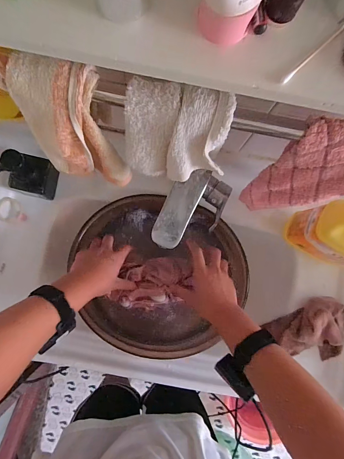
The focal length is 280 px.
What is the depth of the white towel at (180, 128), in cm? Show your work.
Edge pixels: (123, 110), (235, 110)
Actual span ≈ 12.0 cm
Apparent span = 235 − 123 = 112 px
Distance from the camera = focal length × actual span / apparent span = 280 × 12.0 / 112 = 30.0 cm
